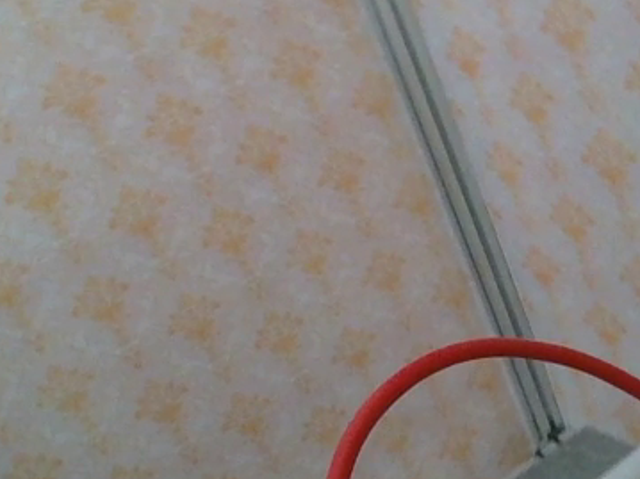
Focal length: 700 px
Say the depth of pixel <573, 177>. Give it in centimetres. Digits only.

65.6

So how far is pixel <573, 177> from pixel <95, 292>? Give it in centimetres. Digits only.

47.0

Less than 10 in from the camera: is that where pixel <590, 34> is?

No

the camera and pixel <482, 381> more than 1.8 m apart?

No

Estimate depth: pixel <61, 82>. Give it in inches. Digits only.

25.9

